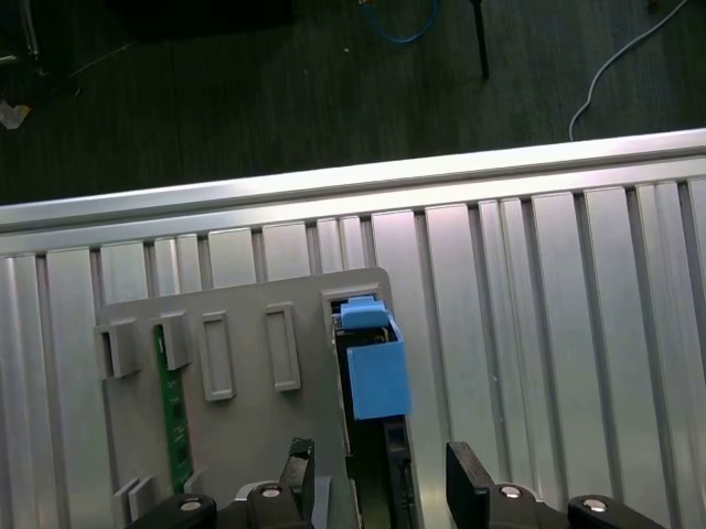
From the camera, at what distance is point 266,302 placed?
0.306 meters

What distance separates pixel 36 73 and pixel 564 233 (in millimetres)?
1234

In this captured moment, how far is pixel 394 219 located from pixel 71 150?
3.786ft

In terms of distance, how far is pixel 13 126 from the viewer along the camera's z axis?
113.0 cm

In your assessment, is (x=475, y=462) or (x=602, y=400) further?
(x=602, y=400)

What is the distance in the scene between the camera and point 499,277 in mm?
318

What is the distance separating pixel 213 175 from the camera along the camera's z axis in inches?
44.52

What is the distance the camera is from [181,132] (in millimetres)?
1135

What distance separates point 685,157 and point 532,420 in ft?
0.752

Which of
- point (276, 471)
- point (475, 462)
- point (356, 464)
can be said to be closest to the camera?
point (475, 462)

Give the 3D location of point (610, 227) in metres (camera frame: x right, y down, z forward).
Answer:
(0.190, -0.031, 0.320)

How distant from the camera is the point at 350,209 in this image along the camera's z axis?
1.043 ft

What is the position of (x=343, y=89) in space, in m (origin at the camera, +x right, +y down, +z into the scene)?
(-0.026, -0.477, 1.150)

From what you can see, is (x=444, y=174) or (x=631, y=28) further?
(x=631, y=28)

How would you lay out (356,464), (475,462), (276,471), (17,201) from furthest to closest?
(17,201) > (276,471) > (356,464) > (475,462)

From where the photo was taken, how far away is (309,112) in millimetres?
1144

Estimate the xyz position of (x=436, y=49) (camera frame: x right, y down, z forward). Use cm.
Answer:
(22.2, -59.3, 116.3)

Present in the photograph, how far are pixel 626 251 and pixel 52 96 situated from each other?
4.453ft

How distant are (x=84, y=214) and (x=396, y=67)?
1.029 metres

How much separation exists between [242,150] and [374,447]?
1.087 metres

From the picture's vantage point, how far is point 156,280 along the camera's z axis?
31.8cm

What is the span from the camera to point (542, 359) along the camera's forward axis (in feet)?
1.039
